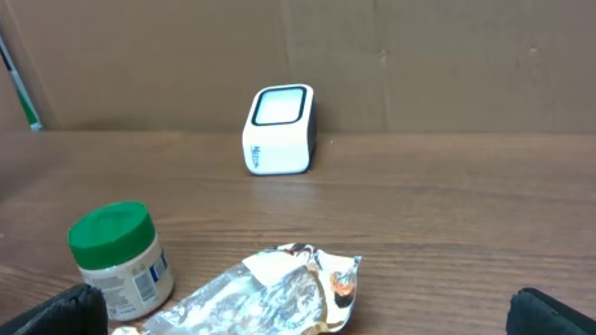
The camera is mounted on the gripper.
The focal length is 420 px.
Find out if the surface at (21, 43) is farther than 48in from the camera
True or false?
False
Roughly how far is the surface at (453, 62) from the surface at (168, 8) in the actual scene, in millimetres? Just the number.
471
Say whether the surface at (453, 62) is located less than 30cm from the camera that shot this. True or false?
False
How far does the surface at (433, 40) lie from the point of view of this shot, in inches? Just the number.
21.9
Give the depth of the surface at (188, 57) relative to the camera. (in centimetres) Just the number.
73.4
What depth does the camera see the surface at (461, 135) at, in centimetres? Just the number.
59.0
